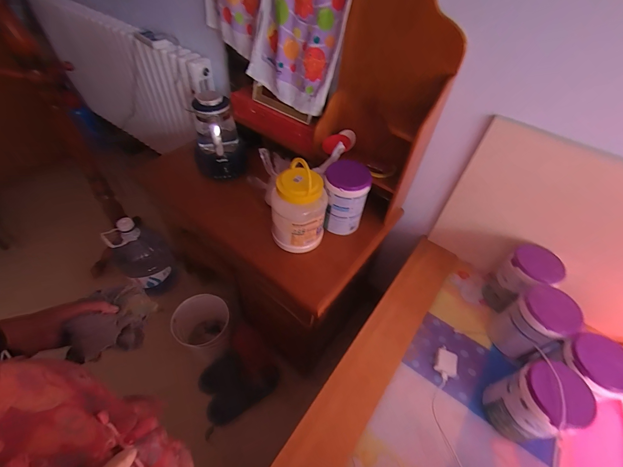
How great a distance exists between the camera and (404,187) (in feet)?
3.00

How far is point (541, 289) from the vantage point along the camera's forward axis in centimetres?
76.1

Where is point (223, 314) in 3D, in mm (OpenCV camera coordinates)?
(-401, 370, 1374)

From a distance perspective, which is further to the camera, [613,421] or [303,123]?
[303,123]

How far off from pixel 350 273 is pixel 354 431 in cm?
38.2

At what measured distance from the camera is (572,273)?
3.117 ft

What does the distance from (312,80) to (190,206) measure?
2.745 feet

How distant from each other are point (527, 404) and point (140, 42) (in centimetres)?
193.6

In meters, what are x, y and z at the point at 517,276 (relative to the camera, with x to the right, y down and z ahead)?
(0.559, 0.116, 0.821)

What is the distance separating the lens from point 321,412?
0.71 m

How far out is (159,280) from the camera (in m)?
1.48

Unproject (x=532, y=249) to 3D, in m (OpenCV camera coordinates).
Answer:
(0.599, 0.044, 0.820)

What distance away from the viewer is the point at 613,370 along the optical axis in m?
0.66

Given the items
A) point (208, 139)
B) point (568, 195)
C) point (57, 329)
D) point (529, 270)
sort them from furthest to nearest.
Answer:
point (208, 139) > point (568, 195) > point (529, 270) > point (57, 329)

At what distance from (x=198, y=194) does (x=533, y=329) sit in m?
1.31

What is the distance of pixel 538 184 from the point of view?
89.2 centimetres

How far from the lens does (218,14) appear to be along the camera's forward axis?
3.530 ft

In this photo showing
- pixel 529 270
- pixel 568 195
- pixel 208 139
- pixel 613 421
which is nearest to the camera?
pixel 613 421

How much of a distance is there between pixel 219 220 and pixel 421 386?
109.6 cm

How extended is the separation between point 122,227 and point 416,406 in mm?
1320

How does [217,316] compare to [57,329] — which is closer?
[57,329]

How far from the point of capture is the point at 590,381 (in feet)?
2.12

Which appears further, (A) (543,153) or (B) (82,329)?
(A) (543,153)
